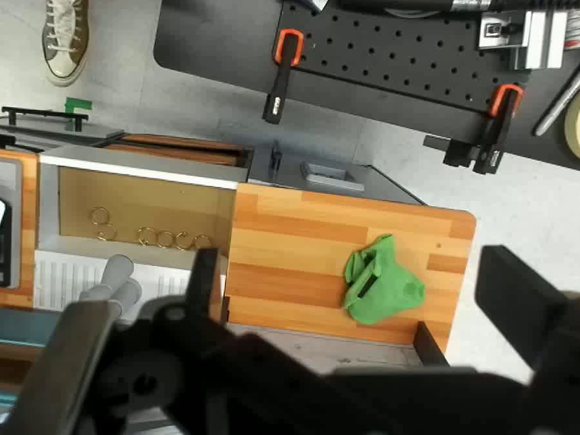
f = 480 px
Q: How far away does the wooden counter at pixel (286, 257) sit from the point where this was shot?
A: 0.80 metres.
Q: What depth does the camera see the spot at (45, 28) at?
A: 1.16 metres.
Q: How far away does the spot at (380, 209) sit from the point where this was shot?
A: 0.78 metres.
Q: nearer the camera? the spot at (78, 161) or the spot at (378, 161)
A: The spot at (78, 161).
